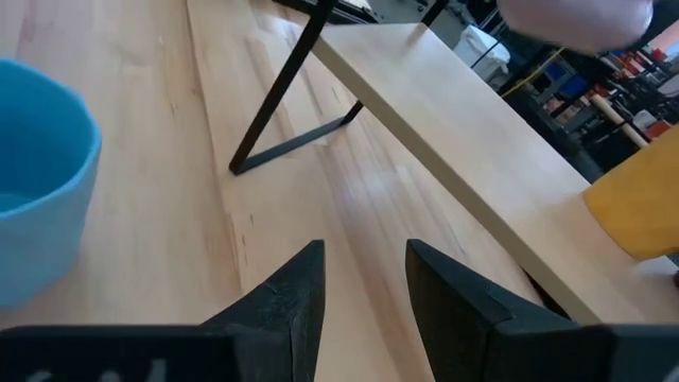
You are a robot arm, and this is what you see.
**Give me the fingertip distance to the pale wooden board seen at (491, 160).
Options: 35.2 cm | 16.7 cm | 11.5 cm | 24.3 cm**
16.7 cm

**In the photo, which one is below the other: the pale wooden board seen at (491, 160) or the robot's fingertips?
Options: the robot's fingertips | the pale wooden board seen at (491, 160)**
the robot's fingertips

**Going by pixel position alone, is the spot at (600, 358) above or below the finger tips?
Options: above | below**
below

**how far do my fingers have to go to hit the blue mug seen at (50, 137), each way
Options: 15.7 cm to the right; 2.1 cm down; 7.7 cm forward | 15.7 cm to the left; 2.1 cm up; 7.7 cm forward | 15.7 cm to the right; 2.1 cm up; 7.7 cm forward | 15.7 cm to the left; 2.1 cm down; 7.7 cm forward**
15.7 cm to the left; 2.1 cm up; 7.7 cm forward

